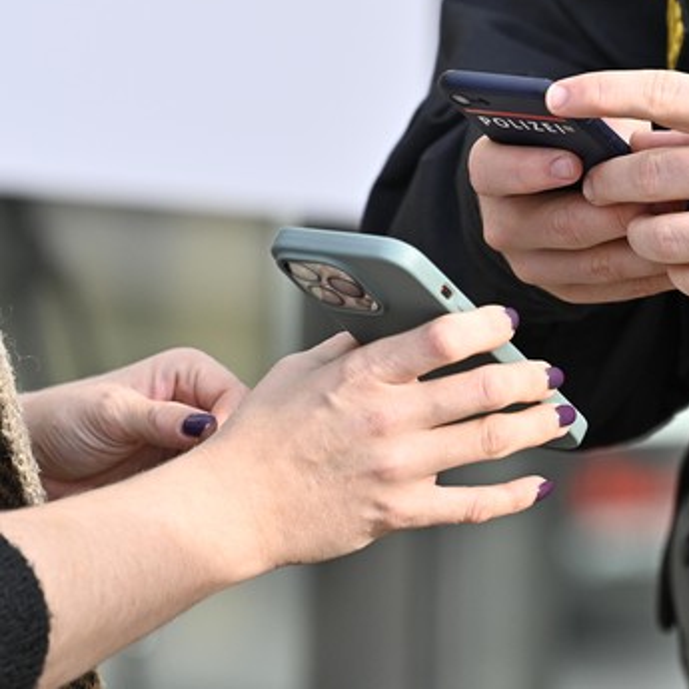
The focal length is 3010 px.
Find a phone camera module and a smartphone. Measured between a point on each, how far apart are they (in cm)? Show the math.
Phone camera module: pixel (332, 286), depth ≈ 126.2 cm
Smartphone: pixel (382, 290), depth ≈ 124.4 cm
Difference in the image plane ≈ 2.2 cm
Depth difference = 126.2 − 124.4 = 1.8 cm
Distance = √(difference in the image plane² + depth difference²) = √(2.2² + 1.8²) = 2.8 cm
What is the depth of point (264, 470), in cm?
122.0
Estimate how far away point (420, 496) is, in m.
1.237
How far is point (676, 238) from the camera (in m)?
1.273
